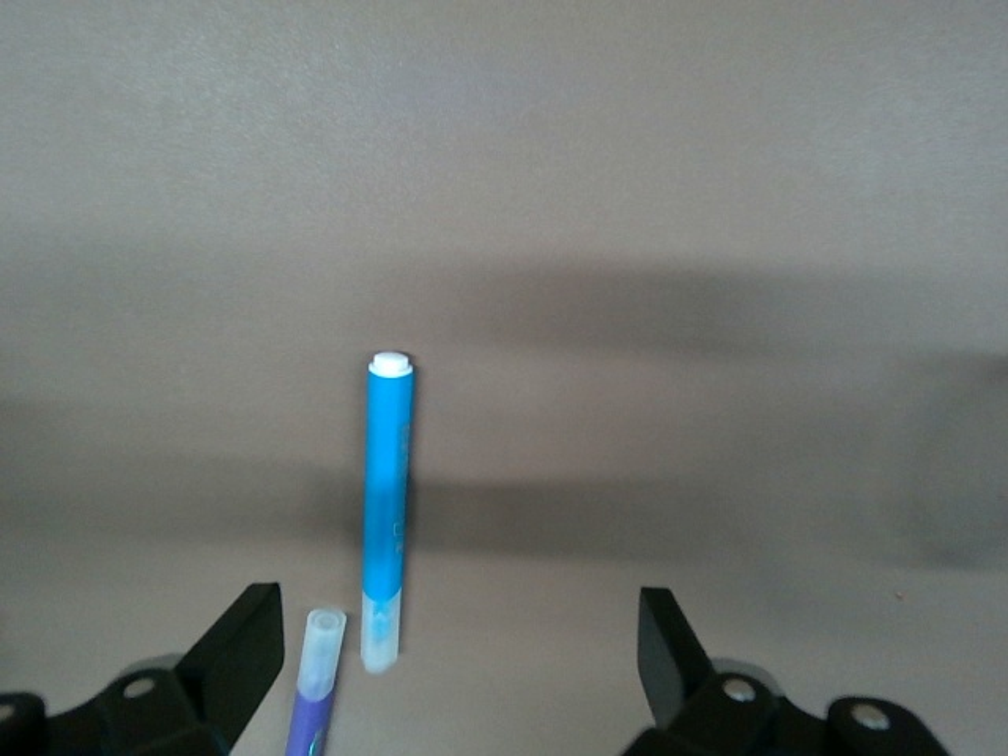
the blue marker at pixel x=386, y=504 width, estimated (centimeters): 1.6
